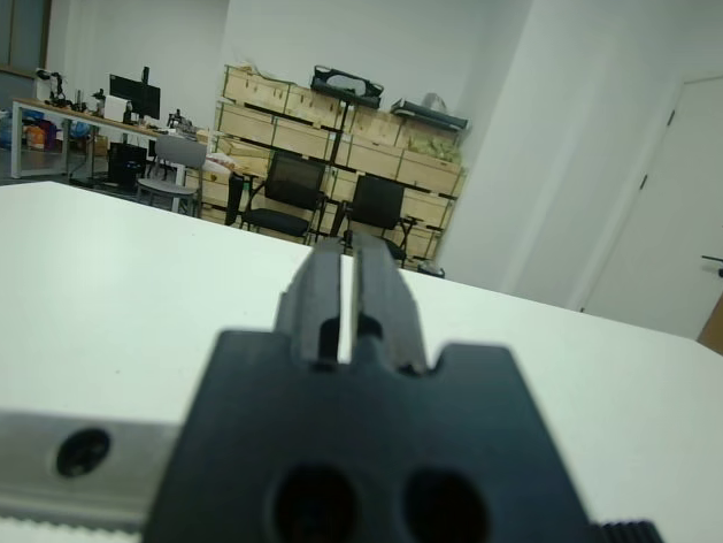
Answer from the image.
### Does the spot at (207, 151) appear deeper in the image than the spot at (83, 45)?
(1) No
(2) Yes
(1) No

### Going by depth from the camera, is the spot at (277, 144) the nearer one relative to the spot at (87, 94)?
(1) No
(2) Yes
(2) Yes

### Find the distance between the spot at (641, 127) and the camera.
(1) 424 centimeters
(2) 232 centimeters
(2) 232 centimeters

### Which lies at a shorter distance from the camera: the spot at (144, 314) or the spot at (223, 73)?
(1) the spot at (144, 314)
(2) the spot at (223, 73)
(1) the spot at (144, 314)

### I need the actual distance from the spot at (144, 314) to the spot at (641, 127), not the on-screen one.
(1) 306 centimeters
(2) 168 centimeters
(1) 306 centimeters

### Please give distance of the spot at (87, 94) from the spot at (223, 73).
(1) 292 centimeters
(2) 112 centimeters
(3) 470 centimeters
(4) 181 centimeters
(4) 181 centimeters

